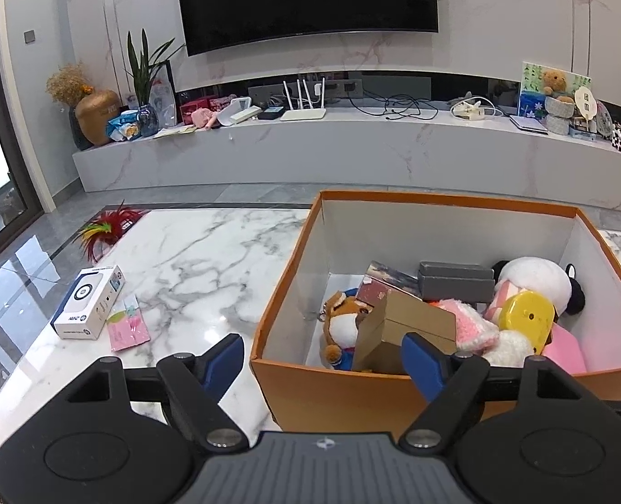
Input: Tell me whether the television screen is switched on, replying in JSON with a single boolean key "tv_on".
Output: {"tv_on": false}
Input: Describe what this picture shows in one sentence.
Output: A black two-jawed gripper with blue pads is in front of a marble-patterned surface holding an open box of plush toys and small boxes, with a cluttered ledge and a wall-mounted TV behind.
Input: Work out how far the surface at column 510, row 294 is from the orange box at pixel column 278, row 300. (Unit: centimetres) Roughly is fine. Leave out the unit.
Output: 21
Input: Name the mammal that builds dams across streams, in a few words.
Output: The beaver
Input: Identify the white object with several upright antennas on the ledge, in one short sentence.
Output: It is a Wi-Fi router.
Input: When you look at this picture and think about how far things are from the camera, which would you say is nearer, the orange box at pixel column 278, row 300 or the fox plush at pixel column 342, row 319?
Output: orange box
